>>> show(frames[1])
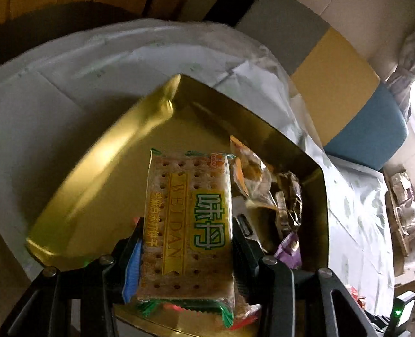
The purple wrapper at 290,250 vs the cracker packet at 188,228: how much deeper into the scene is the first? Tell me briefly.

Something like 9.5 cm.

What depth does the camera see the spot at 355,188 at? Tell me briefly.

Roughly 77.6 cm from the viewpoint.

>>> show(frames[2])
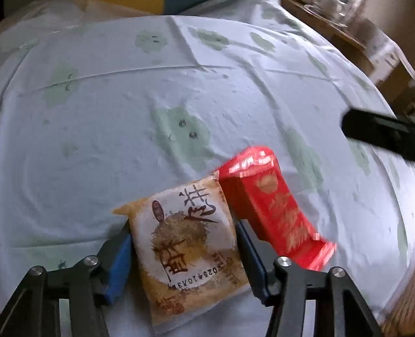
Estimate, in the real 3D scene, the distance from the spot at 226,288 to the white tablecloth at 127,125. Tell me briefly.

Roughly 14.1 cm.

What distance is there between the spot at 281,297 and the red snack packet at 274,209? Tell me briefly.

Close to 7.9 cm.

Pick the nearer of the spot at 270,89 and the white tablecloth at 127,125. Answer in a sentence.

That's the white tablecloth at 127,125.

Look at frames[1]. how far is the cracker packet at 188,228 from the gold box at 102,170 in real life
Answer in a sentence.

I'd say 13.2 cm.

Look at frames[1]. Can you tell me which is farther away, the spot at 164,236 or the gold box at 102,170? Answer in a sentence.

The gold box at 102,170 is farther.

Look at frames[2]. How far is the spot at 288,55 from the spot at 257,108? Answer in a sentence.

It's about 18.6 cm.

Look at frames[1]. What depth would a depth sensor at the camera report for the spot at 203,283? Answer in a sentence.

The depth is 8.3 cm.

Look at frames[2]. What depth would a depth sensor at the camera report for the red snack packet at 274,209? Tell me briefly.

Looks like 13.1 cm.

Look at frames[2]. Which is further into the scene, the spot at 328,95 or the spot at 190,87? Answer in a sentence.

The spot at 328,95, it's more distant.

